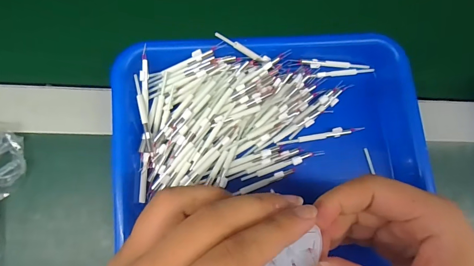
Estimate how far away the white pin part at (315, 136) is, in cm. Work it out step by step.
Opposite edges: (276, 144), (364, 128)
Actual size ≈ 7.8 cm
Size in pixels = sqrt((364 - 276)^2 + (144 - 128)^2) = 89 px
Focal length ≈ 320 px
Depth = focal length * actual size / size in pixels = 320 * 7.8 / 89 = 28.0 cm
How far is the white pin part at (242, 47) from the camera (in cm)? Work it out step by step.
Opposite edges: (214, 34), (268, 61)
Actual size ≈ 4.9 cm
Size in pixels = sqrt((268 - 214)^2 + (61 - 34)^2) = 60 px
Depth = focal length * actual size / size in pixels = 320 * 4.9 / 60 = 26.1 cm
